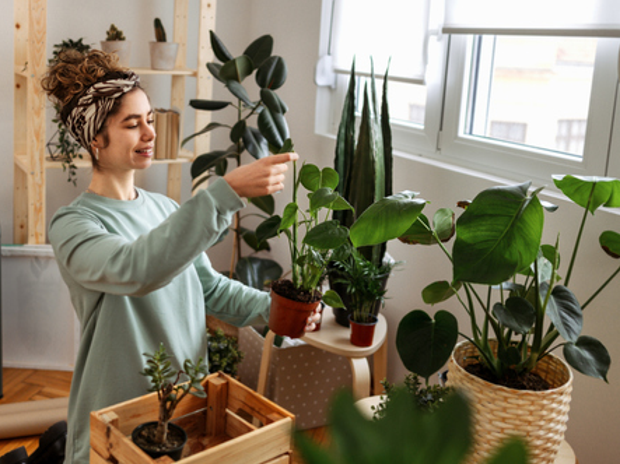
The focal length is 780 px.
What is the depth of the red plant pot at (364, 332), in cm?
223.6
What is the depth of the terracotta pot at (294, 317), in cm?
185.8
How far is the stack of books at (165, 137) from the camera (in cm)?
352.1
